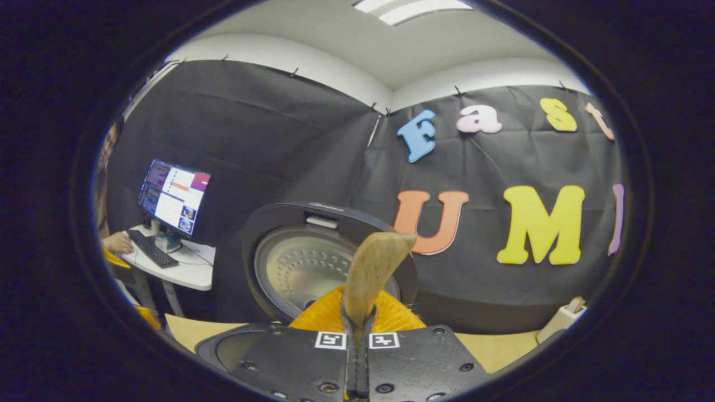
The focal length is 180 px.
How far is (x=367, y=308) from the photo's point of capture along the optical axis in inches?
3.80

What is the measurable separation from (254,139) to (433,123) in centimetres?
109.7

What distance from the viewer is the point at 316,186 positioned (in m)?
1.01

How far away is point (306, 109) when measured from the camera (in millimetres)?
980

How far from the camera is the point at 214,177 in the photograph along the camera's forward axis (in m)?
0.82

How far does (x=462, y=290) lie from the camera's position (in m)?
0.54

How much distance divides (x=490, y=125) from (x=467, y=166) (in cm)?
31.0

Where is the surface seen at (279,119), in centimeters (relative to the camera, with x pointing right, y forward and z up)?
(-49.1, 96.0, 71.8)

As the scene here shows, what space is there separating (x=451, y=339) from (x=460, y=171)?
82.9 centimetres

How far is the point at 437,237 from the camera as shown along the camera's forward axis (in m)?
0.69

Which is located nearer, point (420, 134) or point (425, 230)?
point (425, 230)

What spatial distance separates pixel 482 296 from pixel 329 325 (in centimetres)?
65.0

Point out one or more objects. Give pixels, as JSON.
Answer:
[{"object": "lid", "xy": [301, 268]}, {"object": "spoon handle", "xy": [371, 273]}]

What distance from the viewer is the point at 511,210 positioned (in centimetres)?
48.7

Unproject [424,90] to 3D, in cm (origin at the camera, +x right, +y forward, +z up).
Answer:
(74.6, 143.3, 156.7)

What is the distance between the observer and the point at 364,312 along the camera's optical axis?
0.315 ft

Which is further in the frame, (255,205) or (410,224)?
(255,205)

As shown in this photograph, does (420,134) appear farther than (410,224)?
Yes
